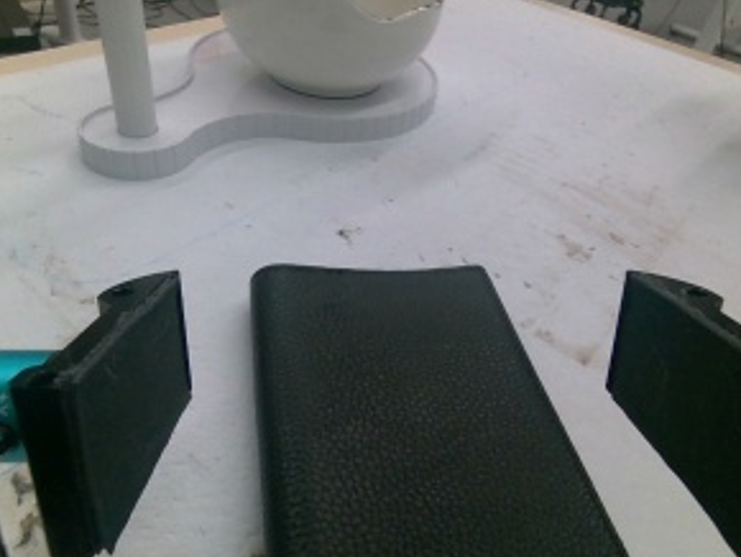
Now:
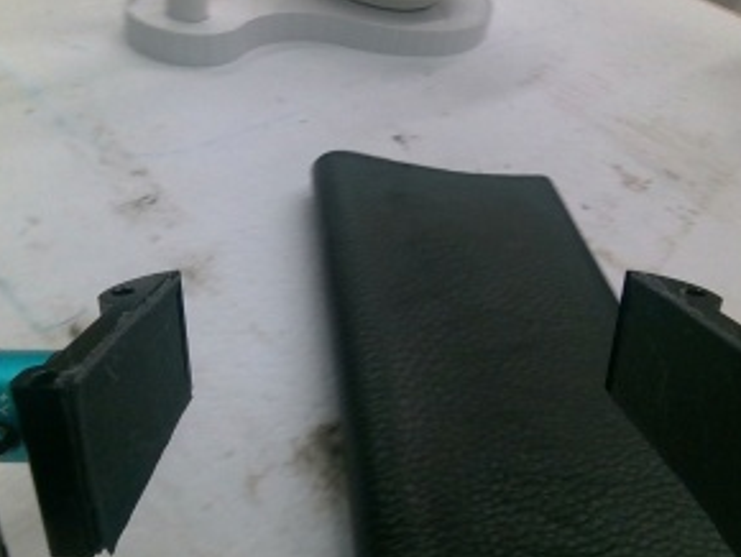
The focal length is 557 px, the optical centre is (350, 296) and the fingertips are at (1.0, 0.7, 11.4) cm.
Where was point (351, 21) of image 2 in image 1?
[299, 116]
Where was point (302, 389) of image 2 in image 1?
[236, 518]
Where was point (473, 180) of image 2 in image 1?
[407, 277]
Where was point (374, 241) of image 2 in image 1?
[302, 361]
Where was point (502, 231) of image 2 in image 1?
[431, 333]
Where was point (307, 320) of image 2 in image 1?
[243, 443]
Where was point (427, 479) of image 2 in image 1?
out of view
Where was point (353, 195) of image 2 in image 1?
[285, 312]
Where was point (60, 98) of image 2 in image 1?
[14, 229]
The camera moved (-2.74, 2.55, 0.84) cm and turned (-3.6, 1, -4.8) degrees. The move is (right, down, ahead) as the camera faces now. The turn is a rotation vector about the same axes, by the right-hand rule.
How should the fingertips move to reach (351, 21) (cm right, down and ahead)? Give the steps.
In image 1: (299, 116)
Lens distortion: small
Without the rotation = (299, 116) rotated by (3.6, -1, 4.8) degrees = (305, 72)
Shift in y = 72 − 21 = 51 px
Pixels from centre = 72 − 296 = -224 px
Depth = (focal length × move down − pixels from centre × move ahead) / shift = (557 × 2.55 − (-224) × 0.84) / 51 = (1420.35 − (-188.16)) / 51 = 1608.51 / 51 = 31.5 cm
Right of the camera = (x − centre x) × depth / focal length = (351 − 350) × 31.5 / 557 = 0.1 cm
Down from the camera = (y − centre y) × depth / focal length = (21 − 296) × 31.5 / 557 = -15.6 cm
From the fingertips = (right, down, depth) − fingertips = (0.1, -15.6, 31.5) − (1.0, 0.7, 11.4) = (-0.9, -16.3, 20.1) cm
Between the fingers? no
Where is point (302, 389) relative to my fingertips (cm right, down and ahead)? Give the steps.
In image 1: (236, 518)
Lens distortion: small
Without the rotation = (236, 518) rotated by (3.6, -1, 4.8) degrees = (212, 469)
Shift in x = 212 − 302 = -90 px
Pixels from centre = 212 − 350 = -138 px
Depth = (focal length × move right − pixels from centre × move ahead) / shift = (557 × (-2.74) − (-138) × 0.84) / (-90) = (-1526.18 − (-115.92)) / (-90) = -1410.26 / (-90) = 15.7 cm
Right of the camera = (x − centre x) × depth / focal length = (302 − 350) × 15.7 / 557 = -1.4 cm
Down from the camera = (y − centre y) × depth / focal length = (389 − 296) × 15.7 / 557 = 2.6 cm
From the fingertips = (right, down, depth) − fingertips = (-1.4, 2.6, 15.7) − (1.0, 0.7, 11.4) = (-2.4, 1.9, 4.3) cm
Between the fingers? no
